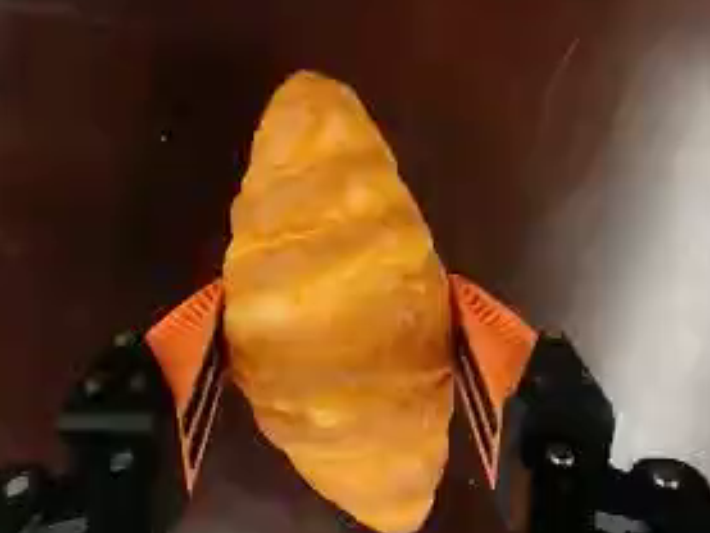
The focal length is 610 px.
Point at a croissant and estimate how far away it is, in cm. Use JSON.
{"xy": [339, 311], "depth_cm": 15.8}
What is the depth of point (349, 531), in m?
0.250
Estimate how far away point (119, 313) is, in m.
0.221
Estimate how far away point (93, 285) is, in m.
0.217
